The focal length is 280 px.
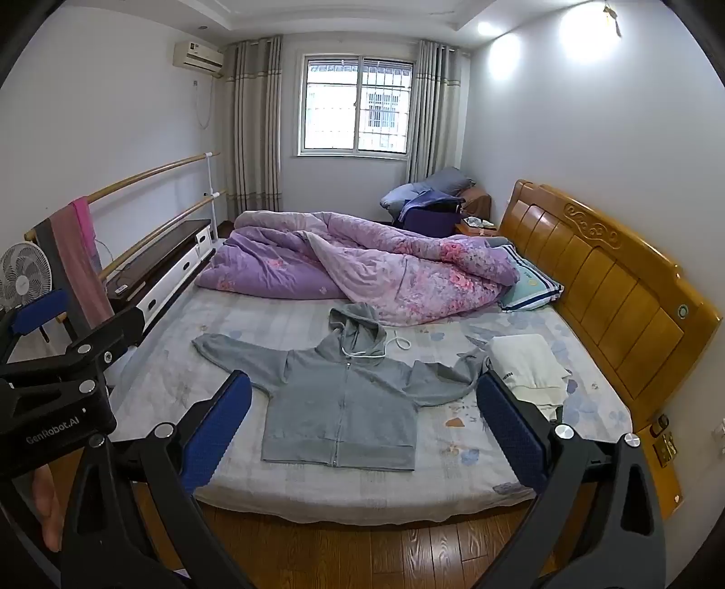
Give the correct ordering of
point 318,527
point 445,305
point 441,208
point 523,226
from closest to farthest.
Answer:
point 318,527
point 445,305
point 523,226
point 441,208

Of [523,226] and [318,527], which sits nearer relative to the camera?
[318,527]

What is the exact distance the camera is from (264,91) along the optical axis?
2514 millimetres

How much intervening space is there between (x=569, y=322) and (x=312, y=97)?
11.579ft

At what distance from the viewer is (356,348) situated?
3.309 feet

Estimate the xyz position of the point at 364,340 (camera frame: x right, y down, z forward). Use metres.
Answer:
(0.005, 0.175, 1.043)

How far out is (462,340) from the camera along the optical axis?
1.077 meters

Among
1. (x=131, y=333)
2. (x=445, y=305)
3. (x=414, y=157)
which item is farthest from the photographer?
(x=414, y=157)

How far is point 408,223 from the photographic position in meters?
2.451

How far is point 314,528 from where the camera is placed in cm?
69.4

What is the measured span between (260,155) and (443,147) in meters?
2.264

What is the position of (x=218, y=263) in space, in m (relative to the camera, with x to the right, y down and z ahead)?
(-0.755, -0.160, 1.307)

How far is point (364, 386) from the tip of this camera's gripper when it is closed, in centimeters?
77.8

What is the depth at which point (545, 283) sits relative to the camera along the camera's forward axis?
1287 mm

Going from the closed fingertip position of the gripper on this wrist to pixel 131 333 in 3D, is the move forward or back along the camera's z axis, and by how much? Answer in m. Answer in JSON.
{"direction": "back", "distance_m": 0.032}

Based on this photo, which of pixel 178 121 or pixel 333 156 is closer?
pixel 178 121

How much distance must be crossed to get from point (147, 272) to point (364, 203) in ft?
8.550

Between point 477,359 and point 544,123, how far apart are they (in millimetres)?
1746

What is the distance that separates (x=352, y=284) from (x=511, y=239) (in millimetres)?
1289

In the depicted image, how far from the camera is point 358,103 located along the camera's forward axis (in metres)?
2.838

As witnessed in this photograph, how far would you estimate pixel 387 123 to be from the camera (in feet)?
9.873

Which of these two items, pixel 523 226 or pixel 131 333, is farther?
pixel 523 226

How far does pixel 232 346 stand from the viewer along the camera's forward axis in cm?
95.5

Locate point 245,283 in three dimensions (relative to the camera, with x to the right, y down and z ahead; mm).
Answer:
(-549, -46, 1224)

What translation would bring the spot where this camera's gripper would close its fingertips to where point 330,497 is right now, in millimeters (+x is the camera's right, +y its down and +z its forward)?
(-81, 471, 422)

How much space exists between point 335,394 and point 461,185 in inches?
100.85

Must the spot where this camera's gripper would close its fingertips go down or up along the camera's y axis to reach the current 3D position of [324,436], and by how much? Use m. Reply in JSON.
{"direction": "down", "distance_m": 0.362}
